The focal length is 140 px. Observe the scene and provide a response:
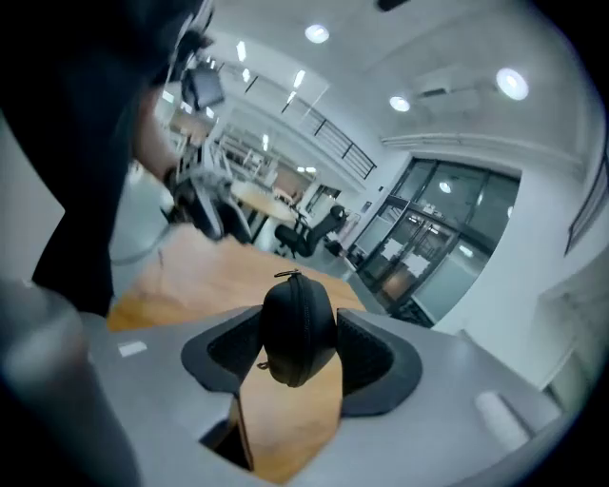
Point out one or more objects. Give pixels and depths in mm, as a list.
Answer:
- case (297, 327): 82 mm

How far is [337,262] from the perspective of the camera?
402.3cm

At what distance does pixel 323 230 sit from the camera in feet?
5.533

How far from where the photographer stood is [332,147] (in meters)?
4.290

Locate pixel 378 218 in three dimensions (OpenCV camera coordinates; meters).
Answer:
(2.513, -0.679, 4.356)

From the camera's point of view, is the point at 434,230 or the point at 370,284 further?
the point at 370,284

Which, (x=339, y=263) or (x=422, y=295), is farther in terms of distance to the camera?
(x=339, y=263)

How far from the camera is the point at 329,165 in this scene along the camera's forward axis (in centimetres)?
439.1

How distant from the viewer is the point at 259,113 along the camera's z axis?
3.213 metres

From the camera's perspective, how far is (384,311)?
115.28 inches

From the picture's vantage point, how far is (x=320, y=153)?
163.92 inches

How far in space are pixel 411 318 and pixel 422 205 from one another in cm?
279.5

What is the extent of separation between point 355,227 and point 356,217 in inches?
15.75

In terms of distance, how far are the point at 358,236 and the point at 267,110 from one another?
15.537 feet

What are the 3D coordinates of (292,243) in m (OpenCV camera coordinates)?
(-0.106, 0.048, 1.691)

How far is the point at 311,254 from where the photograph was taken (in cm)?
177.9

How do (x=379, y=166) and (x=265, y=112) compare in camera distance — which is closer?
(x=265, y=112)

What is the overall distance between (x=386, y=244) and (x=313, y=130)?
164.76 inches
